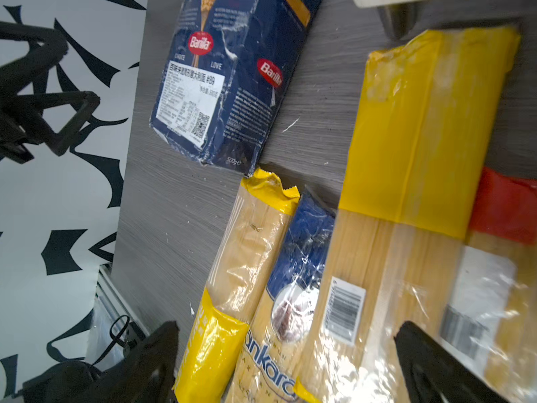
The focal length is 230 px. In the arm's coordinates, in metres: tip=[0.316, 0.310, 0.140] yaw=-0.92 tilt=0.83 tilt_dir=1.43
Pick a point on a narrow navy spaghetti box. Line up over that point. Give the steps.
Narrow navy spaghetti box: pixel (231, 62)
Going straight down, the gripper lands at: (356, 289)
Offset right in the picture ≈ -0.094 m
Offset up in the picture ≈ 0.174 m
Picture right, in the arm's axes = (cos(yaw), sin(yaw)) = (cos(-0.92), sin(-0.92)) = (0.606, -0.796)
Picture up, in the arm's axes = (-sin(yaw), cos(yaw)) = (0.796, 0.606)
Move = offset right × picture right + offset up × picture up = -0.094 × (0.606, -0.796) + 0.174 × (0.796, 0.606) = (0.082, 0.180) m
Goal = tip + move = (0.316, 0.310) + (0.082, 0.180) = (0.398, 0.490) m
Length of the move = √(0.082² + 0.180²) = 0.198 m
Lined up already (within 0.02 m)? 0.198 ≥ 0.02, so no
